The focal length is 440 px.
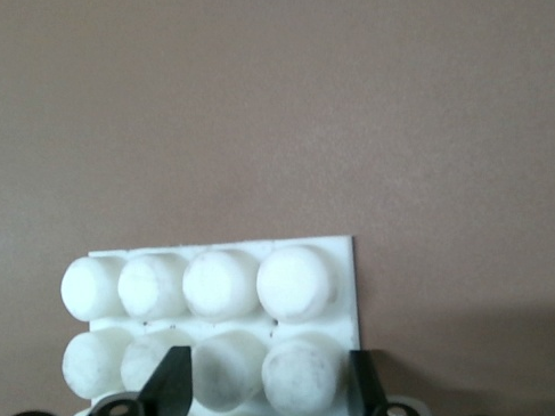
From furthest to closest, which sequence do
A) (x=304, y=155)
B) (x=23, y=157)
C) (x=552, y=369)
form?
(x=23, y=157)
(x=304, y=155)
(x=552, y=369)

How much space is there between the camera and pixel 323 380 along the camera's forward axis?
141mm

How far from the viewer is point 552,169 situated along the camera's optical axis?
0.141 m

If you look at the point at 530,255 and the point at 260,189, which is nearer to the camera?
the point at 530,255

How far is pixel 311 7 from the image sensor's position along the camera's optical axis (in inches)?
7.22

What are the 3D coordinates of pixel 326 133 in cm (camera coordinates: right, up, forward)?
(2.0, 3.0, 17.6)

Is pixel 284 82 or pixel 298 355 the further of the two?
pixel 284 82

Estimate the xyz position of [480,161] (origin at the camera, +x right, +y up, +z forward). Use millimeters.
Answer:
(71, 16, 151)

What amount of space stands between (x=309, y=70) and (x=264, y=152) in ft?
0.126

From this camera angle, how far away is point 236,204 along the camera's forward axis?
0.629 ft

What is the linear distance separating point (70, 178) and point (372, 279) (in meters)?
0.167

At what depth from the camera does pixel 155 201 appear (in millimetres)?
211

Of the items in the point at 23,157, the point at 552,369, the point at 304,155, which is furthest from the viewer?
the point at 23,157

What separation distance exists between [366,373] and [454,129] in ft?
0.294

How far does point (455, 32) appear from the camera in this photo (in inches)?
6.20

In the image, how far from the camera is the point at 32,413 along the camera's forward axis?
0.115m

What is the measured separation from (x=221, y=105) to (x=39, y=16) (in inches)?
5.56

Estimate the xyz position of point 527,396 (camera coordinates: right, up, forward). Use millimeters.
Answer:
(82, -62, 139)

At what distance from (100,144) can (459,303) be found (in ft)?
0.607

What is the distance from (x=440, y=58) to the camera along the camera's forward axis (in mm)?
159

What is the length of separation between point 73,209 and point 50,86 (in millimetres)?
72

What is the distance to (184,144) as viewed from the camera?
0.207m

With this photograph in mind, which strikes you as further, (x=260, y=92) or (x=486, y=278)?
(x=260, y=92)
